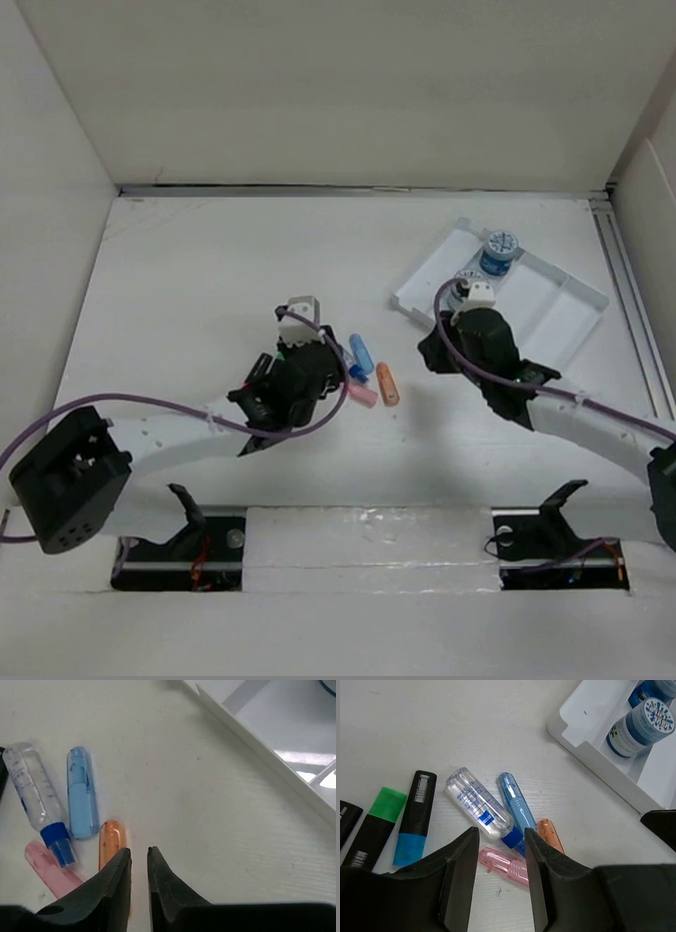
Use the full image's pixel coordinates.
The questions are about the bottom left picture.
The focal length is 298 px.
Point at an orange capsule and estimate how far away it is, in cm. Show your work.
Position in the image: (109, 839)
Edge pixels: (99, 844), (126, 845)
Size in the image = √((126 − 99)² + (845 − 844)²) = 27 px
Real size ≈ 2.4 cm
Distance = focal length × real size ÷ size in the image = 298 × 2.4 ÷ 27 = 26.5 cm
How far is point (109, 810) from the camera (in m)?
0.268
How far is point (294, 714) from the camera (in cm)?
21.5
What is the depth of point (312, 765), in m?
0.208
